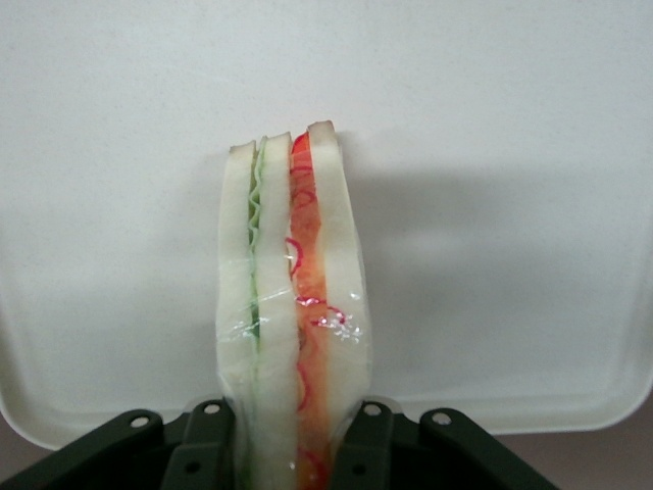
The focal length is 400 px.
distance from camera to the surface at [287, 195]? In cm, please. 13.1 centimetres.
Say the depth of the surface at [116, 355]. In cm, please. 22.1 centimetres.
Point to a sandwich, then give the depth in cm. If something is missing from the image, reply "N/A". [291, 337], 11.3 centimetres
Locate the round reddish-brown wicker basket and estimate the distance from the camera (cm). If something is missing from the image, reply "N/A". N/A
